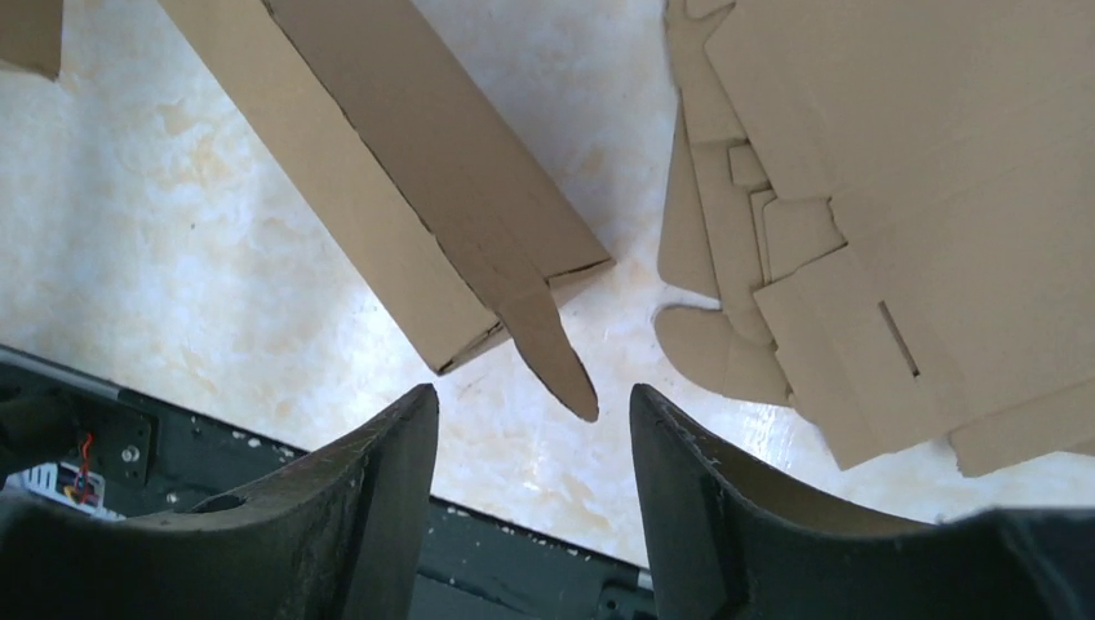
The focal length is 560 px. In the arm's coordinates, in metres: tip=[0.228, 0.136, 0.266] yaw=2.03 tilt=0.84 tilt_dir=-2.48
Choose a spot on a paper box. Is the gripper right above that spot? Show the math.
Paper box: at (465, 239)
Spot straight below the gripper: (573, 359)
Offset right in the image ≈ -0.040 m
Offset up in the image ≈ 0.044 m
Image right, in the arm's axes = (cos(yaw), sin(yaw)) = (cos(2.03), sin(2.03)) = (-0.443, 0.896)
Image up, in the arm's axes = (-sin(yaw), cos(yaw)) = (-0.896, -0.443)
Move = offset right × image right + offset up × image up = -0.040 × (-0.443, 0.896) + 0.044 × (-0.896, -0.443) = (-0.022, -0.055) m
Goal = tip + move = (0.228, 0.136) + (-0.022, -0.055) = (0.206, 0.081) m
Length of the move = √((-0.022)² + (-0.055)²) = 0.059 m
Lined up (within 0.02 m)? 0.059 ≥ 0.02, so no
